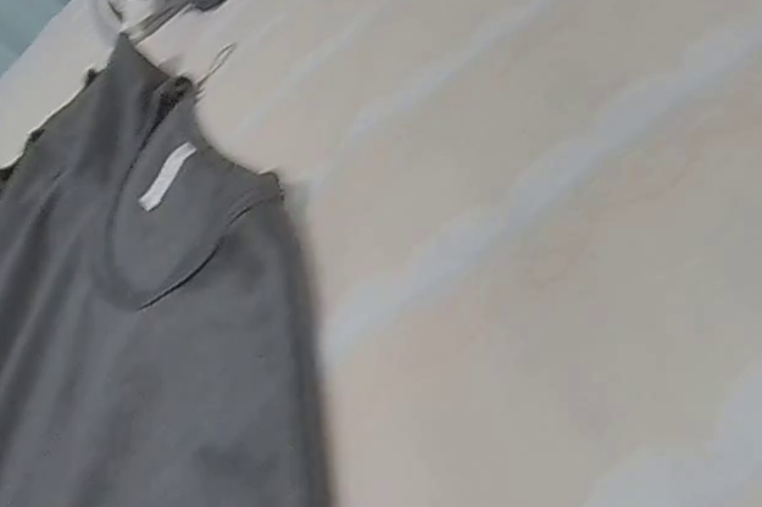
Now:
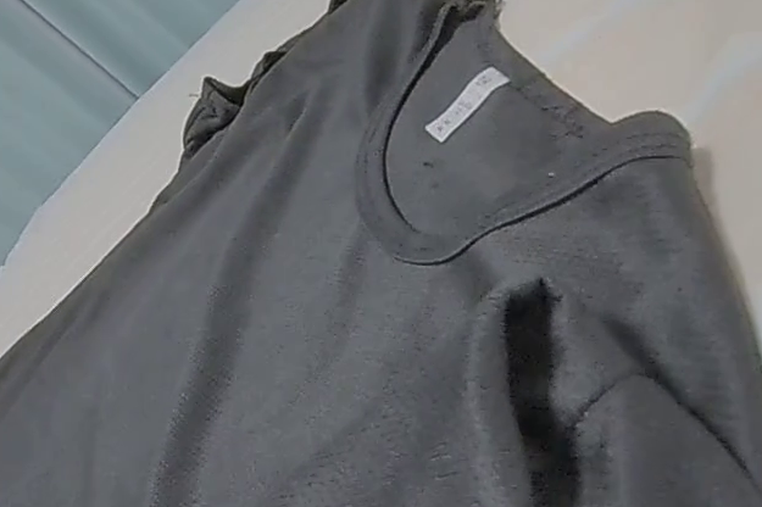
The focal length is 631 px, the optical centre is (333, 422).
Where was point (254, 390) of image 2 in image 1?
[33, 440]
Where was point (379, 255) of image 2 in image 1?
[105, 308]
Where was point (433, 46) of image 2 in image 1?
[151, 126]
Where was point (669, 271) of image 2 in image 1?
[286, 299]
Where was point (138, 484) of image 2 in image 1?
out of view
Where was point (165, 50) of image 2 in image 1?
out of view
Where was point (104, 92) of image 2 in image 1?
out of view
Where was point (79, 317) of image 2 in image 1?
out of view
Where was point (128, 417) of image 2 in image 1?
out of view
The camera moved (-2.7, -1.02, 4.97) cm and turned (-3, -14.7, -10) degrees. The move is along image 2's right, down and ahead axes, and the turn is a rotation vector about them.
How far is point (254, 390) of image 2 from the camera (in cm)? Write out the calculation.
In image 1: (33, 440)
Lens distortion: too large to triangulate
Depth ≈ 20.2 cm
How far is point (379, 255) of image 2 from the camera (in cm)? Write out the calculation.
In image 1: (105, 308)
Lens distortion: too large to triangulate
Depth ≈ 19.4 cm
